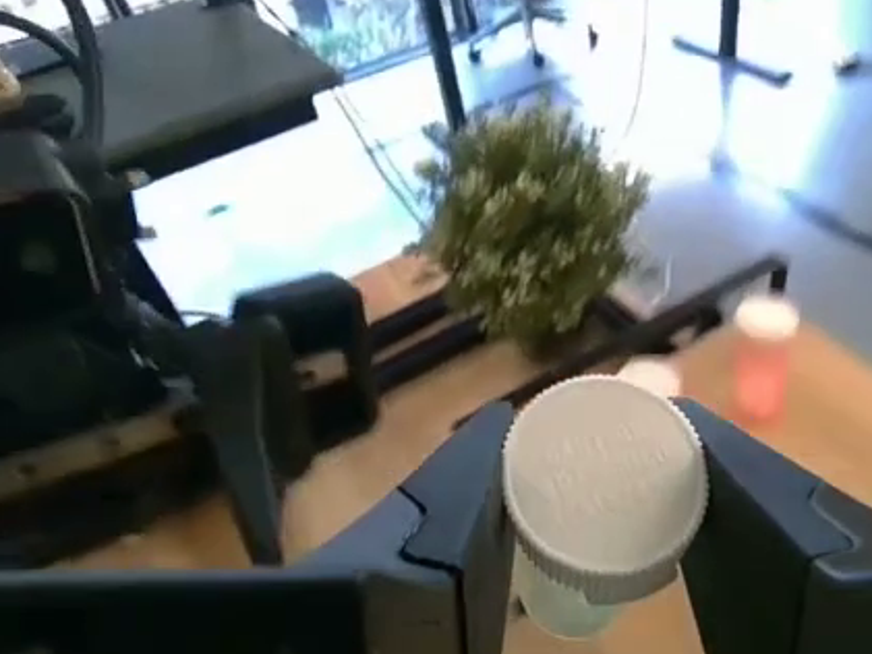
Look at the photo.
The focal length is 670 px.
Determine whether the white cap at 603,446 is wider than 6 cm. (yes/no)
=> no
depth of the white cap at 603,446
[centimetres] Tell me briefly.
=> Looking through the camera, the white cap at 603,446 is about 8.7 cm away.
